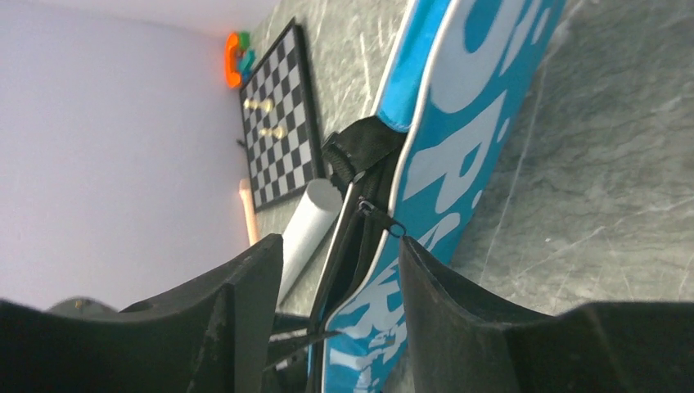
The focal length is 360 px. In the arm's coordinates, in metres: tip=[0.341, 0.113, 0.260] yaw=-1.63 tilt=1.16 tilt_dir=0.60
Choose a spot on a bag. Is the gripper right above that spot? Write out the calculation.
Bag: pixel (412, 157)
Where the gripper would land: (591, 206)
Offset right in the picture ≈ 0.001 m
Offset up in the picture ≈ 0.035 m
Picture right, in the arm's axes = (cos(yaw), sin(yaw)) = (cos(-1.63), sin(-1.63)) = (-0.059, -0.998)
Picture up, in the arm's axes = (-sin(yaw), cos(yaw)) = (0.998, -0.059)
Move = offset right · picture right + offset up · picture up = 0.001 · (-0.059, -0.998) + 0.035 · (0.998, -0.059) = (0.035, -0.003) m
Target = tip + move = (0.341, 0.113) + (0.035, -0.003) = (0.376, 0.110) m
Length of the move = √(0.035² + (-0.003)²) = 0.035 m
Lined up (within 0.02 m)? 0.035 ≥ 0.02, so no
